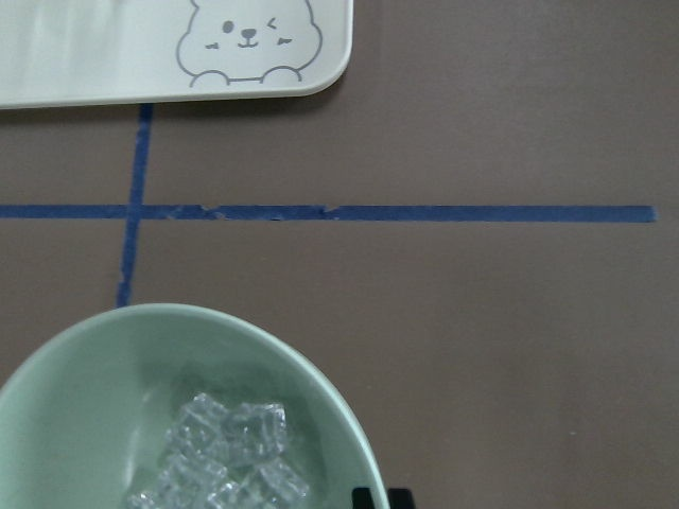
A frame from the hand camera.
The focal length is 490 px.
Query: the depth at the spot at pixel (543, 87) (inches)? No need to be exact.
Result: The z-distance from the camera to the spot at pixel (543, 87) is 12in.
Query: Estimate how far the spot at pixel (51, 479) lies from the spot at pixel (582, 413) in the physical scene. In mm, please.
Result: Measured in 3D, the distance from the spot at pixel (582, 413) to the spot at pixel (51, 479) is 262mm.
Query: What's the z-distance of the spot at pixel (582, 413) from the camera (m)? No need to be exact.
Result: The depth of the spot at pixel (582, 413) is 0.27m.
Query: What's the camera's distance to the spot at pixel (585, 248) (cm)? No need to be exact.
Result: The distance between the lens and the spot at pixel (585, 248) is 29cm.
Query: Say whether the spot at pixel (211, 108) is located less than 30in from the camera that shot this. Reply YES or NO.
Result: YES
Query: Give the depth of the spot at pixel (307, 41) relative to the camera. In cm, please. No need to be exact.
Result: Measured from the camera, the spot at pixel (307, 41) is 33cm away.
